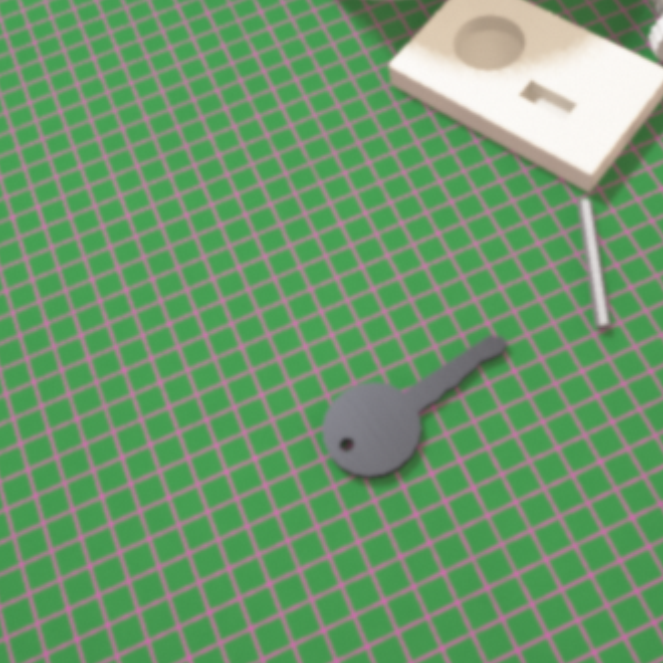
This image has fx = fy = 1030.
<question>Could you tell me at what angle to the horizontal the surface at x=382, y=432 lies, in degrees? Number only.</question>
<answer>0</answer>
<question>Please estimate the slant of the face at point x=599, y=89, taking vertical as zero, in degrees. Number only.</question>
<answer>90</answer>
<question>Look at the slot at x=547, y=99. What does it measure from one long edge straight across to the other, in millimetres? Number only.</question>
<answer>8</answer>
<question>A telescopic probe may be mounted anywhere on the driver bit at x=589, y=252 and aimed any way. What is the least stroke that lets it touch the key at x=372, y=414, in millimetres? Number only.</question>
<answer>25</answer>
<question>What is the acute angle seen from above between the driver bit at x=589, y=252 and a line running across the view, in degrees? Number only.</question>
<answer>89</answer>
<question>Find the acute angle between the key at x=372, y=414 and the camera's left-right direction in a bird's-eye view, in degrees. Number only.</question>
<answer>41</answer>
